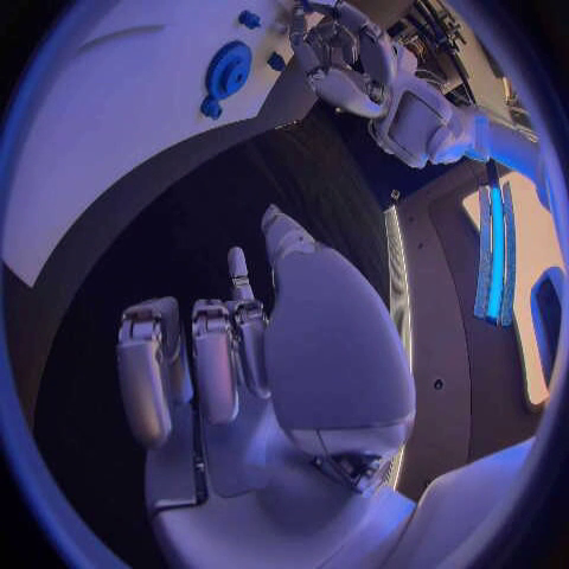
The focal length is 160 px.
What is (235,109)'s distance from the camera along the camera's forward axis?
0.18 m

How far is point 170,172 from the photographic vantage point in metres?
0.17

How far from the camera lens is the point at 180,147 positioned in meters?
0.15

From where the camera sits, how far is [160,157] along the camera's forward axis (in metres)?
0.13

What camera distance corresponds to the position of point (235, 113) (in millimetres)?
189
